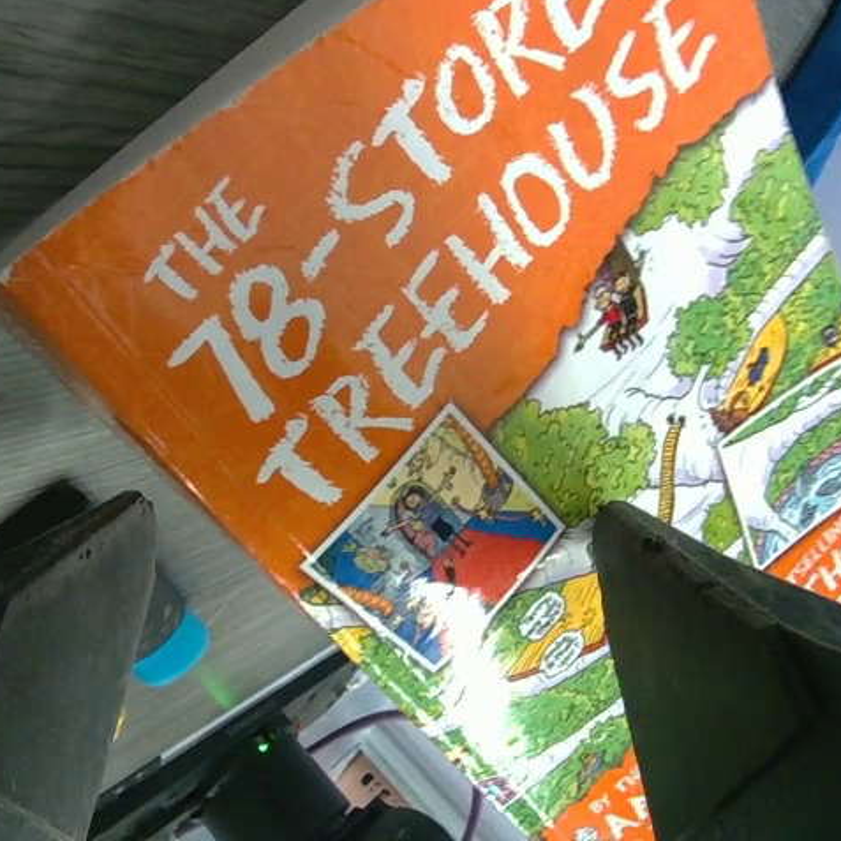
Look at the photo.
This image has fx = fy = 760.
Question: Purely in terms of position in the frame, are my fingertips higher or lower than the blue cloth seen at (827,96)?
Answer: The fingertips are lower in the frame.

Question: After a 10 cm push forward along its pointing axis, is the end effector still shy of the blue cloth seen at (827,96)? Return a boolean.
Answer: true

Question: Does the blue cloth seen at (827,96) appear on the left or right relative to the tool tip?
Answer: Confirmed: right.

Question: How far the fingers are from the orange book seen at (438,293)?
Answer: My estimate: 0.048 m.

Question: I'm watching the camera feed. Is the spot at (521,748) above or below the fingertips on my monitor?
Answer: In the image, the spot at (521,748) is below the fingertips.

